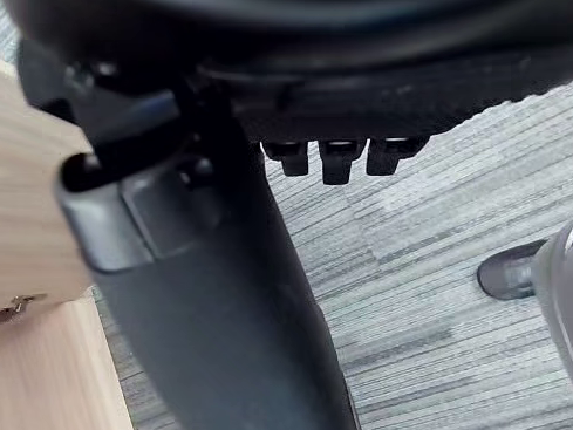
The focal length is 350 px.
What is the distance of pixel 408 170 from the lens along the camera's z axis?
58.0cm

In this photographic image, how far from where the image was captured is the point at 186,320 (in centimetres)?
5.0

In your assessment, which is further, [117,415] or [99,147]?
[117,415]

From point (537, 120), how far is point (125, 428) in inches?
35.74

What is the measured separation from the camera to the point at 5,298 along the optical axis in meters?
0.550

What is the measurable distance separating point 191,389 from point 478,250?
0.573 metres

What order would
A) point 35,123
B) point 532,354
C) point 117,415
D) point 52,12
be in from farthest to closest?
point 117,415 → point 532,354 → point 35,123 → point 52,12

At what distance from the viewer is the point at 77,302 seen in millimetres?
712

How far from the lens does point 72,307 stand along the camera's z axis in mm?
698

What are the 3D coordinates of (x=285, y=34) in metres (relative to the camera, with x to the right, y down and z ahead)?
(0.000, -0.022, 0.045)

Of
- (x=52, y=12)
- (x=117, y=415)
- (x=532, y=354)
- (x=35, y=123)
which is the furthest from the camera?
(x=117, y=415)

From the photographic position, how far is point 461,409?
0.526 m

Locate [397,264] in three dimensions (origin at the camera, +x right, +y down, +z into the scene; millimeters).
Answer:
(179, 80, 573)

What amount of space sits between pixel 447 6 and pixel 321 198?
1.915 feet

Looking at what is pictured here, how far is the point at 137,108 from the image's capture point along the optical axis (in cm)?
4.8

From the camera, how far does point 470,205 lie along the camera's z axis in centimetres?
54.6

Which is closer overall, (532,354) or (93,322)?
(532,354)

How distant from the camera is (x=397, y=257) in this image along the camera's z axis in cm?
57.4

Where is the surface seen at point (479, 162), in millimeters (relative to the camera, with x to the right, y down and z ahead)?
(290, -79, 547)

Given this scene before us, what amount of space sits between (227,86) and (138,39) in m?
0.012

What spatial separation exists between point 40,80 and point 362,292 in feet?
1.909

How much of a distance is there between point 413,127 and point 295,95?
0.088 ft

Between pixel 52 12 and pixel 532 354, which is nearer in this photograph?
pixel 52 12
